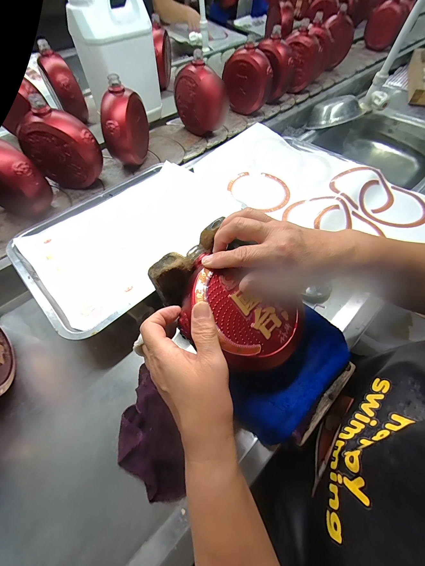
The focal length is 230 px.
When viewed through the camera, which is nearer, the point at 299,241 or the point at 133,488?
the point at 299,241

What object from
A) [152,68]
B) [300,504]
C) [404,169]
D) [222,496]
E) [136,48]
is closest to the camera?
[222,496]

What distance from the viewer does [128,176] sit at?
1.775ft

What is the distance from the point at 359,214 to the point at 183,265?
1.372ft

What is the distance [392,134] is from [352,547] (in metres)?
1.036

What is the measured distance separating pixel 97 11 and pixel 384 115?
834mm

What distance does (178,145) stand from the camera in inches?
24.16

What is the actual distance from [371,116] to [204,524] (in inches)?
41.03

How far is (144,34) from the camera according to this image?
50.6cm

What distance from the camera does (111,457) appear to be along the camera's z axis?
28.0 cm

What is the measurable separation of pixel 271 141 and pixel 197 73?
0.234 metres

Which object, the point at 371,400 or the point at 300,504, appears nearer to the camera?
the point at 371,400

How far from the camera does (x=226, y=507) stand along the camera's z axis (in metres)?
0.169

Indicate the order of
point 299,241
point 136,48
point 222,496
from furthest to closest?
1. point 136,48
2. point 299,241
3. point 222,496

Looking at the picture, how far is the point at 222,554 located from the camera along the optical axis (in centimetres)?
16.5

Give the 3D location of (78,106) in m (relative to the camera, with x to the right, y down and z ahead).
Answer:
(-0.349, -0.461, 0.611)

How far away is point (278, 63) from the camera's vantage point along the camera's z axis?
26.91 inches

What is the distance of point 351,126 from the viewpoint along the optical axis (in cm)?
71.5

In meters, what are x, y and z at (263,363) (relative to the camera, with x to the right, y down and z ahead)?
(0.052, 0.082, 0.236)

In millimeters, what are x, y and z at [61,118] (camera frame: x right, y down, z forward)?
(-272, -298, 422)

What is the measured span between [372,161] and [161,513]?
0.959 metres

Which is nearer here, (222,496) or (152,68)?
(222,496)

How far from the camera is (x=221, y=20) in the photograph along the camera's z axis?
146.0cm
